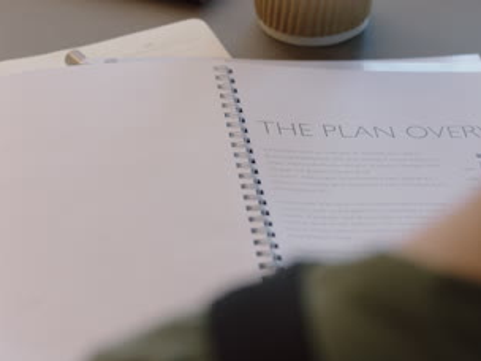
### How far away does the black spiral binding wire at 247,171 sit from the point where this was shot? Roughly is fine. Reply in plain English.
The depth of the black spiral binding wire at 247,171 is 103 centimetres.

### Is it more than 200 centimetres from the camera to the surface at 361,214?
No.

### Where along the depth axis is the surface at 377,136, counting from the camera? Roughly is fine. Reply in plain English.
Seen from the camera, the surface at 377,136 lies at a depth of 107 centimetres.

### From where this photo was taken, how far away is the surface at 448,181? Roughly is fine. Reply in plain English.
Judging by eye, the surface at 448,181 is 105 centimetres from the camera.

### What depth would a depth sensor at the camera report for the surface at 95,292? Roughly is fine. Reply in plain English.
Looking through the camera, the surface at 95,292 is about 94 centimetres away.

